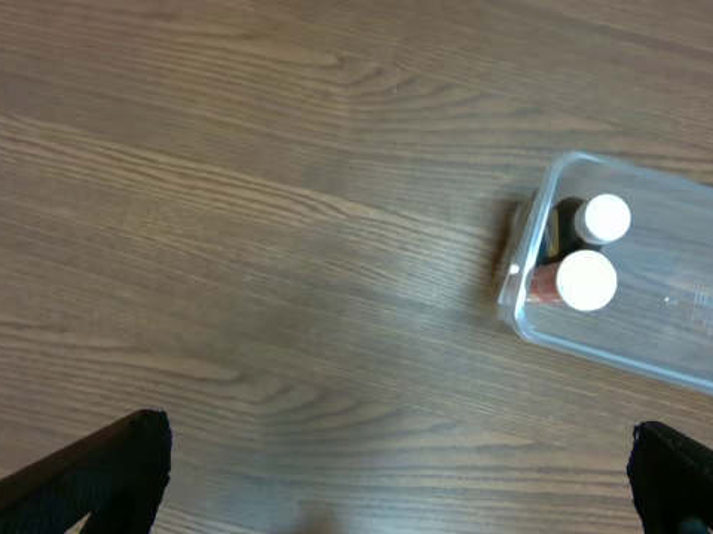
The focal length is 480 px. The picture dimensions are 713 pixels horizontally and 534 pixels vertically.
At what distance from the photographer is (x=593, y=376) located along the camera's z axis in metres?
0.397

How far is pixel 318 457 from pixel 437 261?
0.191 m

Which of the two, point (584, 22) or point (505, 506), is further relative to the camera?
point (584, 22)

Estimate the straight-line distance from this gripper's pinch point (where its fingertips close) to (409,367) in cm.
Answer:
31.5

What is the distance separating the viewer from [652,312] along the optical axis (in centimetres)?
39.9

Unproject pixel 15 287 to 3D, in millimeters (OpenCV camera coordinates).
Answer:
(-281, 17, 422)

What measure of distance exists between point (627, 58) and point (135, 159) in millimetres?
444

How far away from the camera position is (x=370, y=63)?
1.393 feet

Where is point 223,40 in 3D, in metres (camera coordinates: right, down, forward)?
(-0.115, -0.198, 0.431)

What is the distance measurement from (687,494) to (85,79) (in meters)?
0.500

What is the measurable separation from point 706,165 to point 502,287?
0.221 metres

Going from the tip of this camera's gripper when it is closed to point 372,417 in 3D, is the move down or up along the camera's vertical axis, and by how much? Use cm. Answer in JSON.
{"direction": "down", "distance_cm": 9.1}

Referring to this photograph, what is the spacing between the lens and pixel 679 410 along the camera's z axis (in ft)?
1.286

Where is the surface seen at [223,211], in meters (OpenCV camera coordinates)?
(-0.111, -0.047, 0.419)

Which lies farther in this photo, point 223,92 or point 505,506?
point 223,92

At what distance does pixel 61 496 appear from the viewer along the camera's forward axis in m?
0.070

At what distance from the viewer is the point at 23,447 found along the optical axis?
1.351 feet

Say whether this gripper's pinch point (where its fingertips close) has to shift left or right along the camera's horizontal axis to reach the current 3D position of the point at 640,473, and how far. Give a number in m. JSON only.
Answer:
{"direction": "right", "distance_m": 0.047}

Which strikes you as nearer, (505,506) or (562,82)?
(505,506)

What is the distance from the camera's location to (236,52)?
43.0 cm

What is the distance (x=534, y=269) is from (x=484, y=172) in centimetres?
12.0

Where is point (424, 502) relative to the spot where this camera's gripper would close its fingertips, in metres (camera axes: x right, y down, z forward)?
(0.049, 0.161, 0.300)

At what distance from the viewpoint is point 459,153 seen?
0.416 metres

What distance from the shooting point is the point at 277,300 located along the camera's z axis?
0.412m

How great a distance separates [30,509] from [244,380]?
0.353 meters
